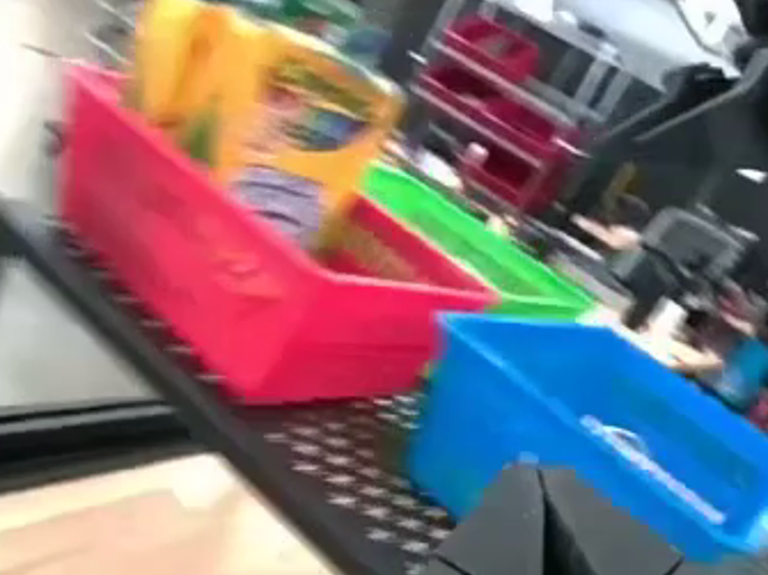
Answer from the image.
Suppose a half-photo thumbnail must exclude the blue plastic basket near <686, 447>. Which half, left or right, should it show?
Left
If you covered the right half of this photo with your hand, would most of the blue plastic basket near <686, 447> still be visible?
No
